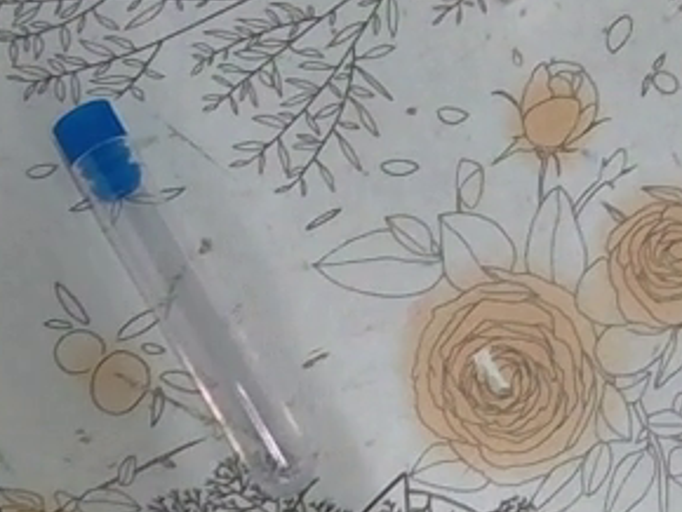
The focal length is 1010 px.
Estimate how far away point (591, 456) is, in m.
0.205
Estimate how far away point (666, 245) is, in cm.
20.7
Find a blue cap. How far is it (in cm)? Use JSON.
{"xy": [90, 128], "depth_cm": 19.2}
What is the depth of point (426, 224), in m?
0.205
